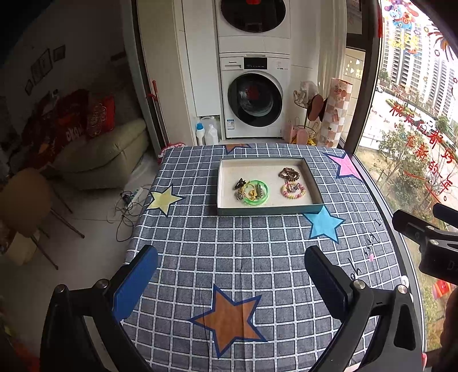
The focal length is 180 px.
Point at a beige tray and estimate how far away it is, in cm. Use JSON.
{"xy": [264, 169], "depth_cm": 57.4}
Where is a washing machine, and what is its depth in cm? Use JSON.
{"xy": [255, 83], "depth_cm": 121.2}
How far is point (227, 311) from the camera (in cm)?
30.3
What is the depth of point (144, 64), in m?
0.892
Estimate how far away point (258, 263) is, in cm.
37.0
